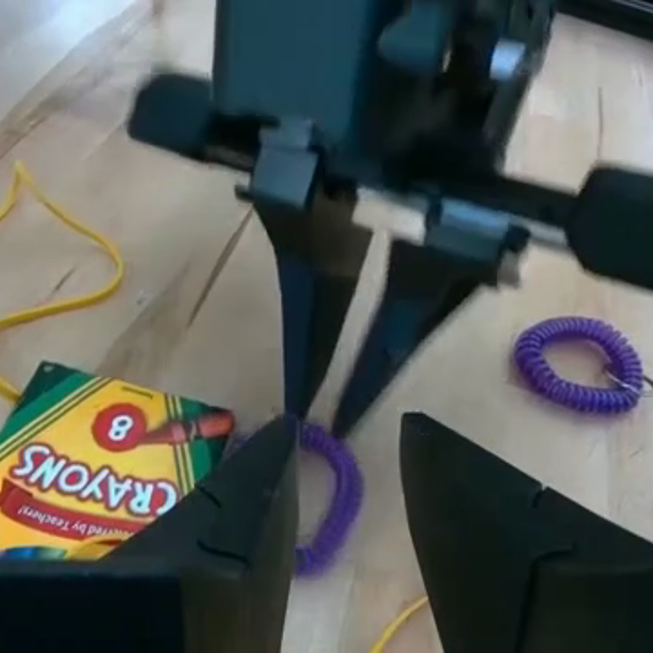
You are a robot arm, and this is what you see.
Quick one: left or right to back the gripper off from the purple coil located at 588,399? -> left
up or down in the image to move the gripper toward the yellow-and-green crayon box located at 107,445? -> down
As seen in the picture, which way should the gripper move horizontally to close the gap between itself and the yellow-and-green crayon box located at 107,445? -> left
